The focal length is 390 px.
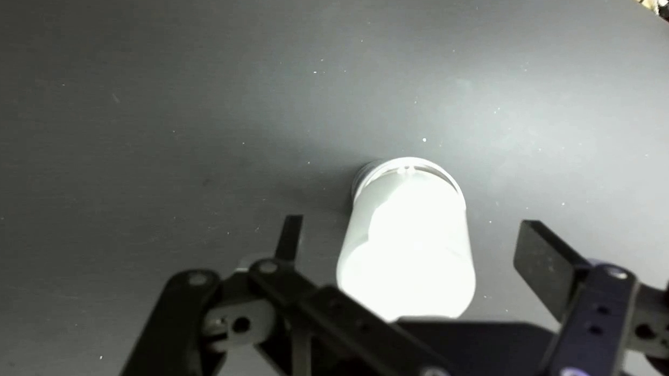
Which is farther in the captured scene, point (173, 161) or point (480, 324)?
point (173, 161)

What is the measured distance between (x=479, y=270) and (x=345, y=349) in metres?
0.337

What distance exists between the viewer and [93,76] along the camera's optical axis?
0.382 metres

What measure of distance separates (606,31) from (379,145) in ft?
0.765

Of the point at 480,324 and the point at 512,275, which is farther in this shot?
the point at 512,275

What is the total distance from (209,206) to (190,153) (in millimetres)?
55

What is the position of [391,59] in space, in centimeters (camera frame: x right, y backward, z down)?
(5.3, -37.1, -12.1)

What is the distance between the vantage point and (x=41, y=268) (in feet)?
1.310

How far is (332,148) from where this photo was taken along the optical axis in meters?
0.379

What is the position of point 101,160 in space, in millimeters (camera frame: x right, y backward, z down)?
(-227, -388, -27)

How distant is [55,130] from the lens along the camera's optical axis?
388 millimetres

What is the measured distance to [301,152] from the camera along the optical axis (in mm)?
380

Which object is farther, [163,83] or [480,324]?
[163,83]

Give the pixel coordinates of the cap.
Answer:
(420, 245)

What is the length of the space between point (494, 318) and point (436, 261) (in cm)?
24.9

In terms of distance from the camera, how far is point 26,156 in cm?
39.0

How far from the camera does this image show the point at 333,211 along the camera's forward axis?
0.384m

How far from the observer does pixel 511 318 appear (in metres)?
0.386
